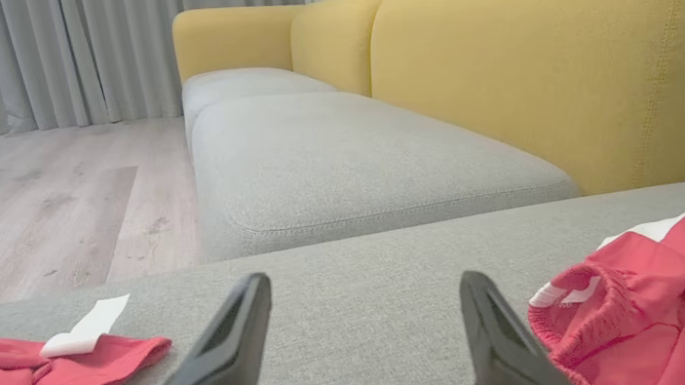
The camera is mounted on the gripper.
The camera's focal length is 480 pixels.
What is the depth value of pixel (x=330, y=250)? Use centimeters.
42.2 cm or so.
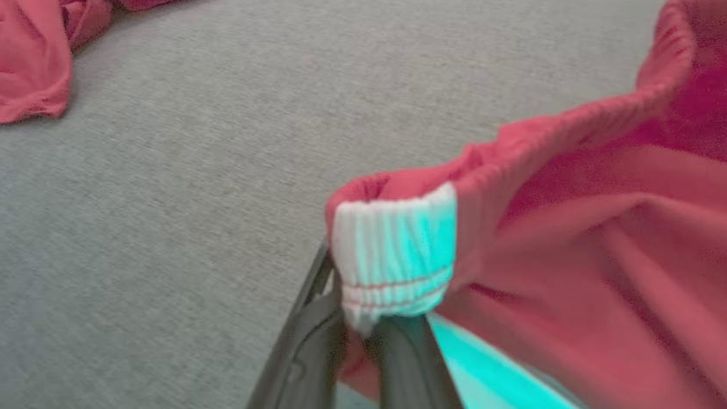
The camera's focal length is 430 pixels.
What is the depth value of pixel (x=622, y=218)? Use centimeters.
14.0 cm or so.
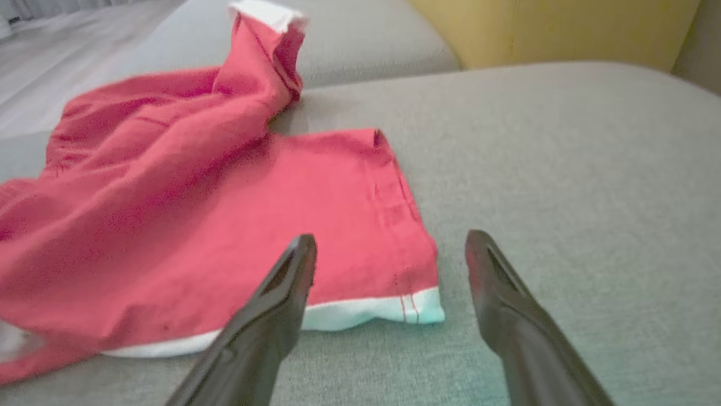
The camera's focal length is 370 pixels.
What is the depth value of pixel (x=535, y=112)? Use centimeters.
28.4 cm or so.
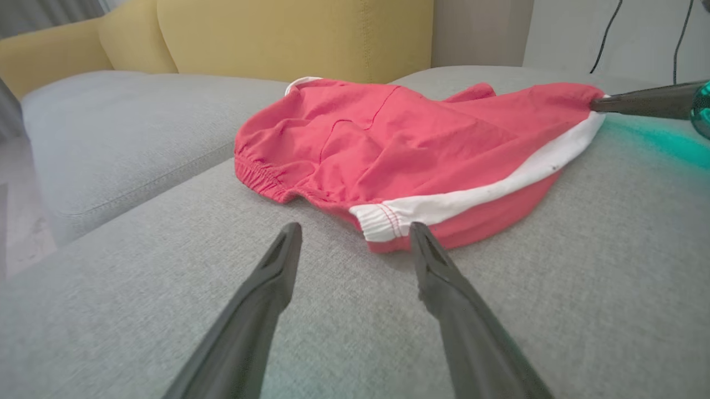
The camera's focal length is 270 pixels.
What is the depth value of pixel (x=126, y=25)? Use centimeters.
126.1 cm or so.
